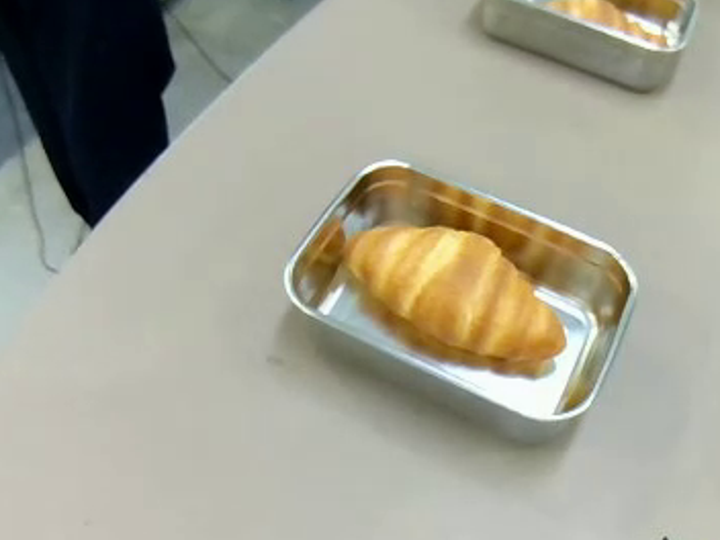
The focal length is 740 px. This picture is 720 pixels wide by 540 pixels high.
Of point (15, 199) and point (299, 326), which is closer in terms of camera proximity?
point (299, 326)

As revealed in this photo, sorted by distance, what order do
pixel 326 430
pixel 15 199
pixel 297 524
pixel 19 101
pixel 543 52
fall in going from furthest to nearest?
pixel 19 101 → pixel 15 199 → pixel 543 52 → pixel 326 430 → pixel 297 524

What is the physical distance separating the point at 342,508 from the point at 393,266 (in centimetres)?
14.4

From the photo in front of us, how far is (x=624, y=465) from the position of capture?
0.401m

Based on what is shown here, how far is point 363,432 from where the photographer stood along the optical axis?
0.415 meters

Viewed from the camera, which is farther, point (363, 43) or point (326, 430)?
point (363, 43)

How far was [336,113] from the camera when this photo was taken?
0.572 m

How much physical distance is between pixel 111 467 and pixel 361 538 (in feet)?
0.491

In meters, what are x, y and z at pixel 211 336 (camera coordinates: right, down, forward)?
(-0.092, 0.040, 0.453)

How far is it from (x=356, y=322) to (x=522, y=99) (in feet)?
0.830

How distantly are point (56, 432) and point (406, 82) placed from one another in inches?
14.78

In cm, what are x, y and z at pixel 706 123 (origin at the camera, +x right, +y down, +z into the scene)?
(29.1, -13.1, 57.9)

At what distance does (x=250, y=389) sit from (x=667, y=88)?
0.441 meters

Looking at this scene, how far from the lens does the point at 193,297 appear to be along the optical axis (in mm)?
470

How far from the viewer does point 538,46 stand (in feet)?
1.993

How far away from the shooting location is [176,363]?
0.443 meters

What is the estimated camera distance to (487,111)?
575 millimetres

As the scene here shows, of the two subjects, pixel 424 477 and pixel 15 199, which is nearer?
pixel 424 477

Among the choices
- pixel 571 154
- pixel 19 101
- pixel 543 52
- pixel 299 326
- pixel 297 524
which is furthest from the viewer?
pixel 19 101

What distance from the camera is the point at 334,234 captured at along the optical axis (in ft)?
1.488

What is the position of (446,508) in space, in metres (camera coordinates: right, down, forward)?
(0.046, 0.129, 0.388)

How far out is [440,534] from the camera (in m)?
0.379

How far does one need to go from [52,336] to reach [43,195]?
142.7 cm
